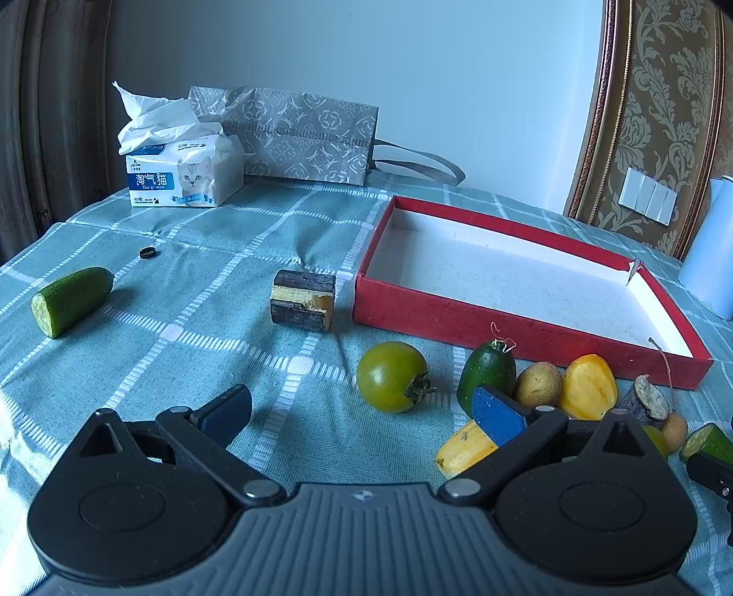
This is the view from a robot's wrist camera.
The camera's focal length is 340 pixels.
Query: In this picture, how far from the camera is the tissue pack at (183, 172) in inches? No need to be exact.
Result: 13 in
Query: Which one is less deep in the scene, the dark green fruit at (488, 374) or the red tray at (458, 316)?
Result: The dark green fruit
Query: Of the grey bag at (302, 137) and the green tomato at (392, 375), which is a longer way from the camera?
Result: The grey bag
